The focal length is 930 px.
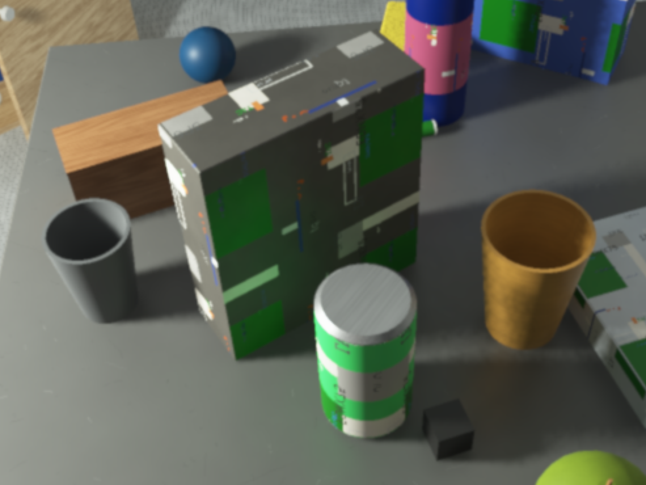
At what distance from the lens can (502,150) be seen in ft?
2.826

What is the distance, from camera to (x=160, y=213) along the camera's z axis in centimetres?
82.6

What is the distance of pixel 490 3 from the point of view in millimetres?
914

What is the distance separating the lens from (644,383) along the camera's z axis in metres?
0.650

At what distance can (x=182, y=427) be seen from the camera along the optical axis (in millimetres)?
679

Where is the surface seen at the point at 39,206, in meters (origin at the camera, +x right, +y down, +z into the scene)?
(-0.256, -0.033, 0.838)

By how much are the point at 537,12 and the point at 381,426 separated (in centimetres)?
45.7

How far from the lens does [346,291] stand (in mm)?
601

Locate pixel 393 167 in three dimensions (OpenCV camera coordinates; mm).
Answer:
(51, -55, 674)

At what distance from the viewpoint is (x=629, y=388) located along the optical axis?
0.671 metres

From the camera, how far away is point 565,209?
2.211 ft

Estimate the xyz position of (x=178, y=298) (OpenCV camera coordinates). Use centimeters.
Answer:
(-11.8, 4.6, 76.0)

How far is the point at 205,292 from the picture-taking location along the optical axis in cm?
70.1
